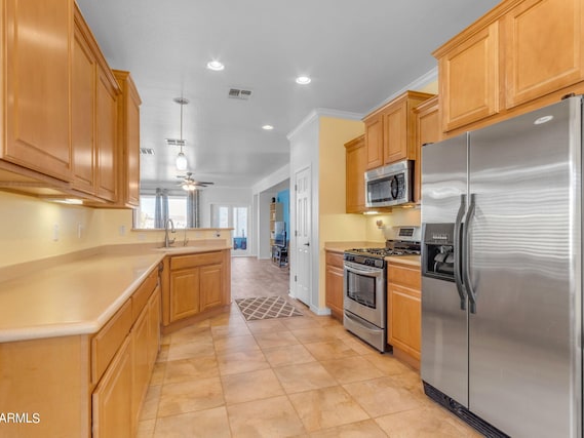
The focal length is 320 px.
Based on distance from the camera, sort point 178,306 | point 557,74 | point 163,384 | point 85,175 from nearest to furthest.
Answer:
1. point 557,74
2. point 85,175
3. point 163,384
4. point 178,306

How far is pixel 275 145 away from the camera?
20.3ft

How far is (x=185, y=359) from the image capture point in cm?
287

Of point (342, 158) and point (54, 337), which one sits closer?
point (54, 337)

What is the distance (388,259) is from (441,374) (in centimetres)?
105

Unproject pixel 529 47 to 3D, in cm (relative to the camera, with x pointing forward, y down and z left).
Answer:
(167, -90, -124)

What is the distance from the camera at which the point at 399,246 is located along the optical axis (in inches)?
141

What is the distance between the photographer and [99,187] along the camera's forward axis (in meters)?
2.17

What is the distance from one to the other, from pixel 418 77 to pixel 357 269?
2.09m

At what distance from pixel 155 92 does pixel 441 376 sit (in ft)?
13.0

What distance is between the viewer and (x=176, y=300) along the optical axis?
3.53m

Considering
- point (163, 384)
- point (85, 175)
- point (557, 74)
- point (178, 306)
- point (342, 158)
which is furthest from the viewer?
point (342, 158)

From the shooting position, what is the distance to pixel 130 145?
9.75ft

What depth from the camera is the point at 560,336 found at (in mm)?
1409

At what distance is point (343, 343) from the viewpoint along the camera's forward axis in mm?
3265

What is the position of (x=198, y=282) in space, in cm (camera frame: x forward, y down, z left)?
(387, 76, 112)

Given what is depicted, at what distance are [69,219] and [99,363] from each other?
1938 millimetres

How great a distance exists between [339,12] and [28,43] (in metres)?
1.95

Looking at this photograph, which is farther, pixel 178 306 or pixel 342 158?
pixel 342 158

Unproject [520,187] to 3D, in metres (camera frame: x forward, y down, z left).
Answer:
(1.58, -0.16, -1.13)

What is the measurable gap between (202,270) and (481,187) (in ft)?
10.3

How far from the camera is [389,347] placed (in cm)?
301

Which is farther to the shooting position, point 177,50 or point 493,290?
point 177,50
